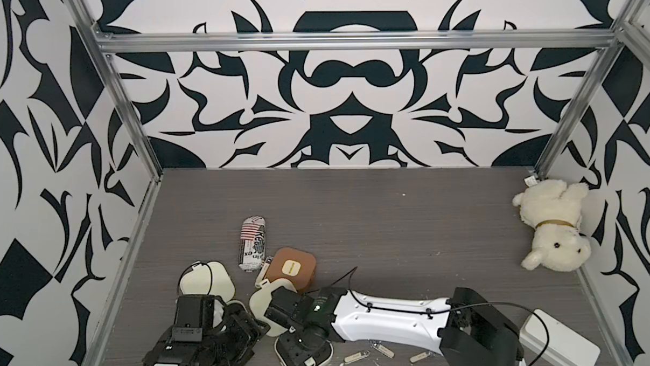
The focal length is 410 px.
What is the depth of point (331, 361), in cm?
86.9
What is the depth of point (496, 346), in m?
0.53
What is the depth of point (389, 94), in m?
1.08
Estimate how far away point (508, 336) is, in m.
0.54
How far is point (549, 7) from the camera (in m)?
0.91
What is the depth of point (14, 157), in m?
0.72
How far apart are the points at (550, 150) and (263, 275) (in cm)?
89.5
